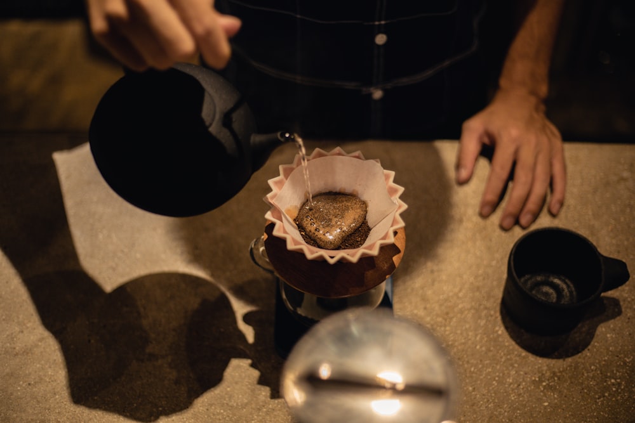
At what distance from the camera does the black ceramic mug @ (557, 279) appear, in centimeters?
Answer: 77.2 centimeters
